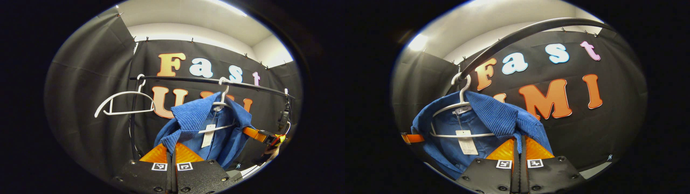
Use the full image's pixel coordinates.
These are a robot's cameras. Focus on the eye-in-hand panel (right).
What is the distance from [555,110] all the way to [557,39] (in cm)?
81.5

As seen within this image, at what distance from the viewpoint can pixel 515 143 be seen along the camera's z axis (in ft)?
0.348

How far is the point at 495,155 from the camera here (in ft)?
0.250

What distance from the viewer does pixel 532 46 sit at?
68.9cm

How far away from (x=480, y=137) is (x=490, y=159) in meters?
0.138

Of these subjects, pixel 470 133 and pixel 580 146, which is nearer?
pixel 470 133

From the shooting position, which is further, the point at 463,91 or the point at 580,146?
the point at 580,146

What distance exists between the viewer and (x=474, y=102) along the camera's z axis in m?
0.167

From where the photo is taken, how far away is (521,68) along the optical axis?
689mm

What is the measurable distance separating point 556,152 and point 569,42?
1.222m

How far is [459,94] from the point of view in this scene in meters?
0.189

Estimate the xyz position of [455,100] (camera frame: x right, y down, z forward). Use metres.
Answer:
(-0.165, 0.003, 0.186)

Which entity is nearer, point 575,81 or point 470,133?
point 470,133

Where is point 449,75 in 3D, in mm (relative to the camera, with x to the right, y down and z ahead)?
(-810, -314, 748)

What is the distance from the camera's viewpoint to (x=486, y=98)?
16.9 centimetres

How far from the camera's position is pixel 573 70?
0.556 metres

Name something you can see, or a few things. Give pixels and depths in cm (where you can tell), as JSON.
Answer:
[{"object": "paper tag", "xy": [466, 144], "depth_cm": 17.7}, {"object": "rail", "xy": [533, 29]}]

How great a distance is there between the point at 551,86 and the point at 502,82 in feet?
1.328
